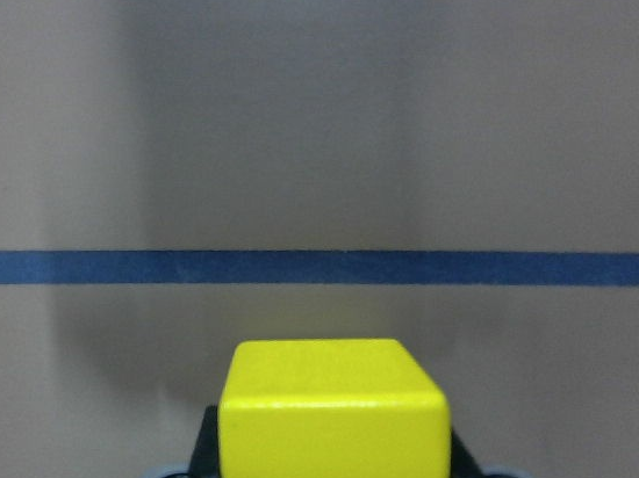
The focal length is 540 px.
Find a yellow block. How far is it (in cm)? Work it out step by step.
Location: (335, 425)
Edge pixels: (220, 439), (450, 439)
Span in the image = 450 - 220 = 230 px
Physical span: about 5.0 cm
Distance = focal length * physical span / span in the image = 540 * 5.0 / 230 = 11.7 cm
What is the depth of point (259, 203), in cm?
16.3
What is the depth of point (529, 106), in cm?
16.1
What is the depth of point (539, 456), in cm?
17.6
